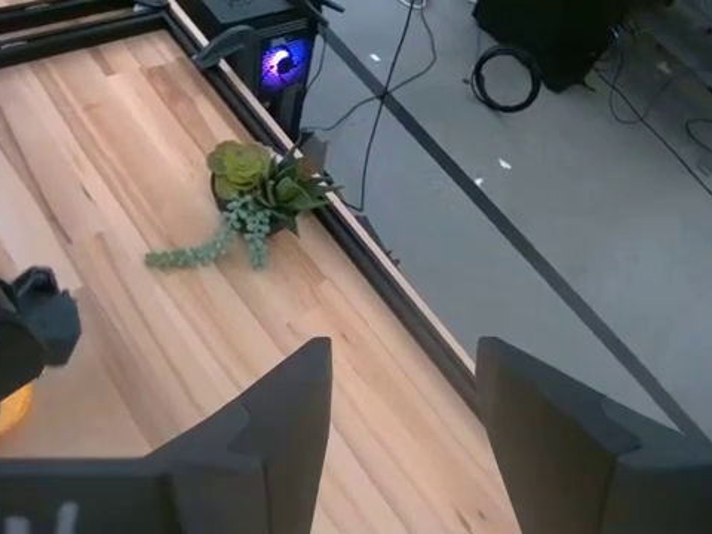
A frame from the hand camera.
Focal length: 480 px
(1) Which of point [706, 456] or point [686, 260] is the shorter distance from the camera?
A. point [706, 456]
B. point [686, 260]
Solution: A
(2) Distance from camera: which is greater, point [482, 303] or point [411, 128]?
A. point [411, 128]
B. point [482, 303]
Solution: A
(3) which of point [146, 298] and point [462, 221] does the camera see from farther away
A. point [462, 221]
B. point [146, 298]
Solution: A
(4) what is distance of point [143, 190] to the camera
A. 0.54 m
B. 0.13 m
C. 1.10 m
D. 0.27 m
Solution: A
